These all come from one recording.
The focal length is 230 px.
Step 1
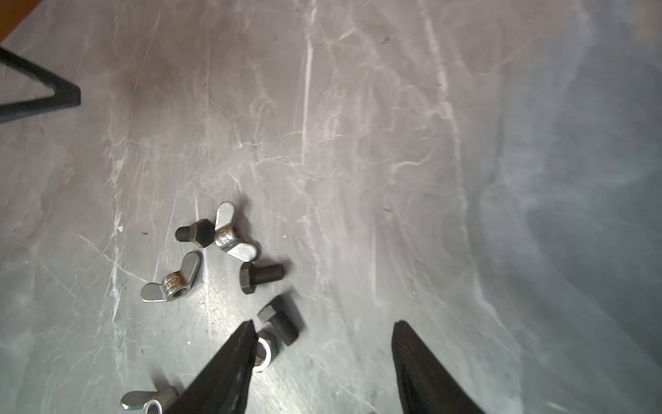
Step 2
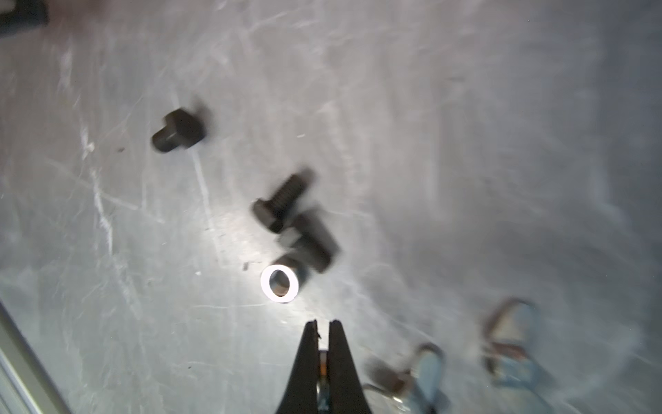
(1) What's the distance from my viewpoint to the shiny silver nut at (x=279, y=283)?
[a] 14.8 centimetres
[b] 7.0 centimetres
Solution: a
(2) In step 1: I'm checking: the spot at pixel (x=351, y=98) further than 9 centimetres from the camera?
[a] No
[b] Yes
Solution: b
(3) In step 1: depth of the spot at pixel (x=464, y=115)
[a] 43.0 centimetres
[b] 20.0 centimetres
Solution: b
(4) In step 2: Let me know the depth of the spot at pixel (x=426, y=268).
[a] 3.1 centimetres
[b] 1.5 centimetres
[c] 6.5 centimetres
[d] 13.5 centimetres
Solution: d
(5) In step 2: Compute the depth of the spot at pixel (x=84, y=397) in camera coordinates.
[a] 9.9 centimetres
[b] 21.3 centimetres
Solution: b
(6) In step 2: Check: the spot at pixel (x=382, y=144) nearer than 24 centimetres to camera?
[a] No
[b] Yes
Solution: b
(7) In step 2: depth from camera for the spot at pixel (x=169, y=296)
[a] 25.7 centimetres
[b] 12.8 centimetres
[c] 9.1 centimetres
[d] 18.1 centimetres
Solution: d
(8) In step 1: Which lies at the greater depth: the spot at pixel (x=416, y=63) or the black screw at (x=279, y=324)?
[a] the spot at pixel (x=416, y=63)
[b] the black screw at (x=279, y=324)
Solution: a
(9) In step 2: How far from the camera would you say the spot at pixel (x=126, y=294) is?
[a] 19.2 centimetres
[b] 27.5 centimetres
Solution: a
